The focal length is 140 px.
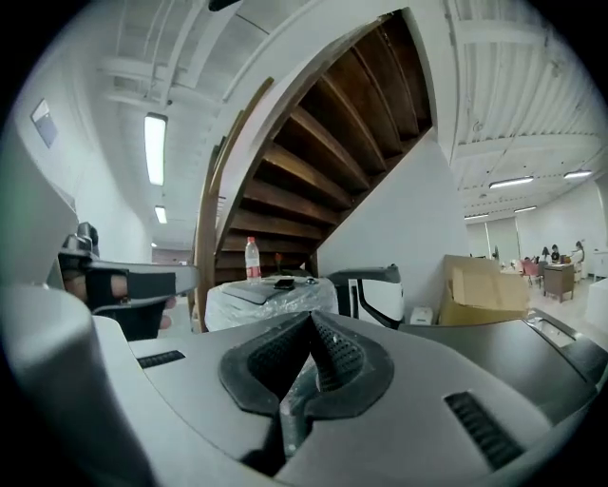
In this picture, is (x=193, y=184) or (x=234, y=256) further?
(x=193, y=184)

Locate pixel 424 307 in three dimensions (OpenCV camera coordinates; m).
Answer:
(1.019, 0.576, 0.992)

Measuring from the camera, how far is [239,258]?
1.36 meters

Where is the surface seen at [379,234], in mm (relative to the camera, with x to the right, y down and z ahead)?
(724, -78, 1366)

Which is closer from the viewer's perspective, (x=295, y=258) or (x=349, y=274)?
(x=349, y=274)

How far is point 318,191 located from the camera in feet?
3.76

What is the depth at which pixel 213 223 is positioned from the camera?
3.518ft

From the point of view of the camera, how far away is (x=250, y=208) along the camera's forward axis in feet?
3.47

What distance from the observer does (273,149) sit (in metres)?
0.75

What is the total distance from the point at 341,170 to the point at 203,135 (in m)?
1.47

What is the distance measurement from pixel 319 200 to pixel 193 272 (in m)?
1.29

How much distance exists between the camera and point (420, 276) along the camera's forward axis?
110.5 centimetres

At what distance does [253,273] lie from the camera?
61.8cm

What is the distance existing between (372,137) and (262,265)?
5.453 ft

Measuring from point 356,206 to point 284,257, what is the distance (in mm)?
1047

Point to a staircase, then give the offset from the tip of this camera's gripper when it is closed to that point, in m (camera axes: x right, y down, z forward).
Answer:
(323, 143), offset (0.102, -0.667, 0.678)

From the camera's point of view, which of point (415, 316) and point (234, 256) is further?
point (234, 256)

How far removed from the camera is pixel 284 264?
1781 millimetres
